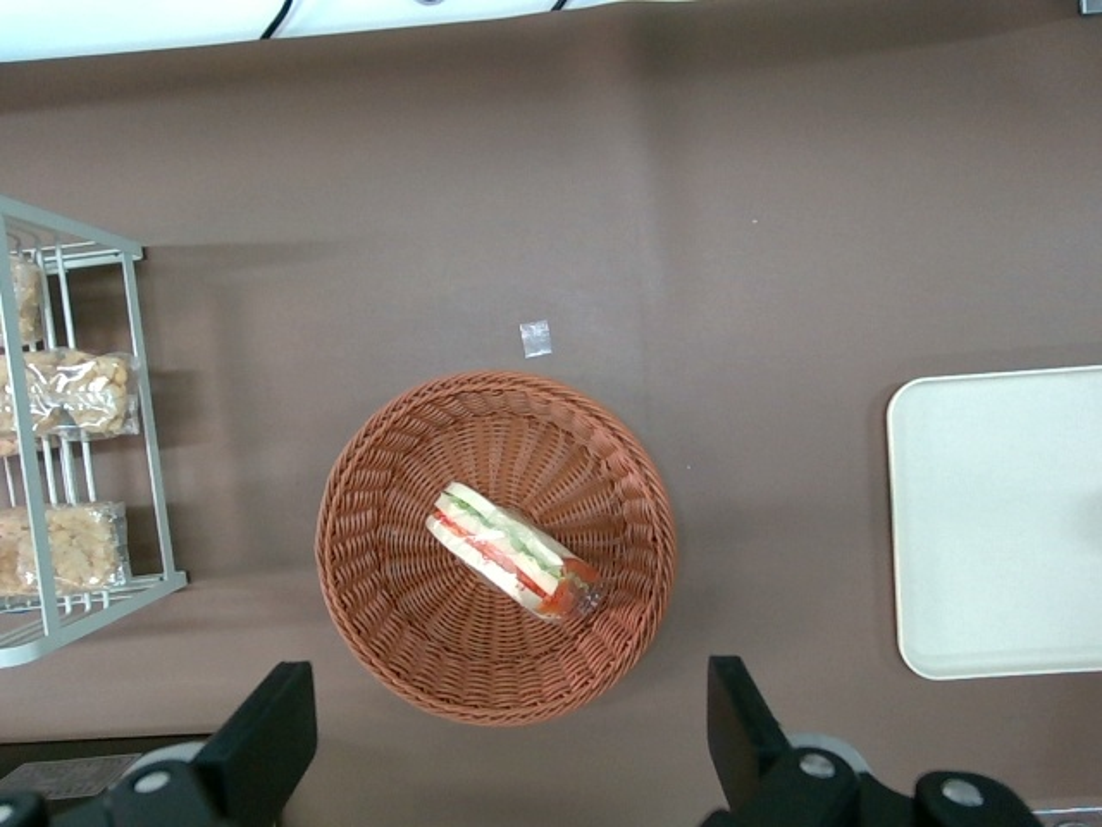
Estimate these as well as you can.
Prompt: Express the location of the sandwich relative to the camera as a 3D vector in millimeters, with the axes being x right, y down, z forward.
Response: (-32, 96, 499)

